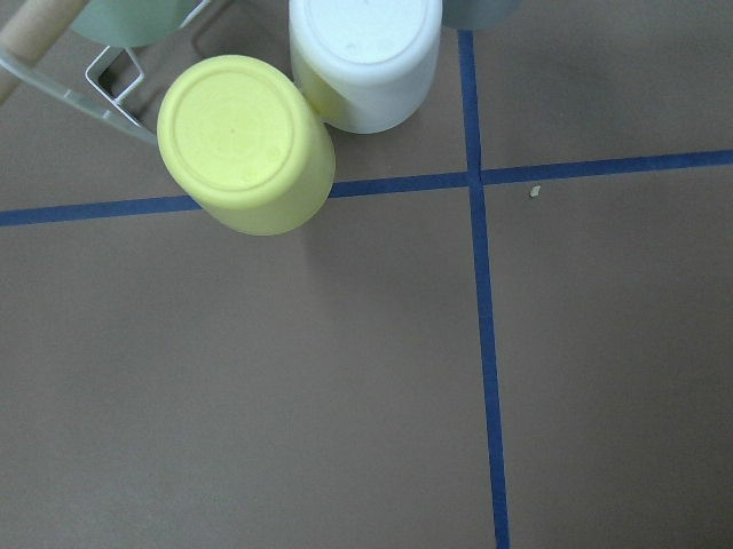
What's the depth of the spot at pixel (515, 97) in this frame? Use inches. about 14 inches
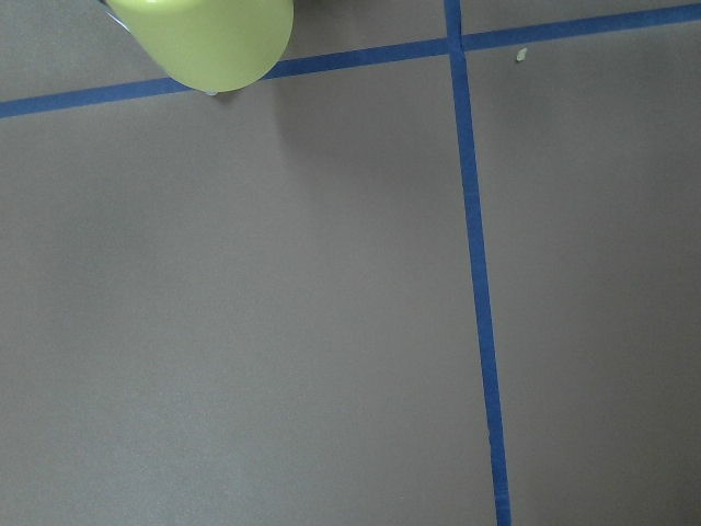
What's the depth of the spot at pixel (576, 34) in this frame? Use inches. about 12 inches
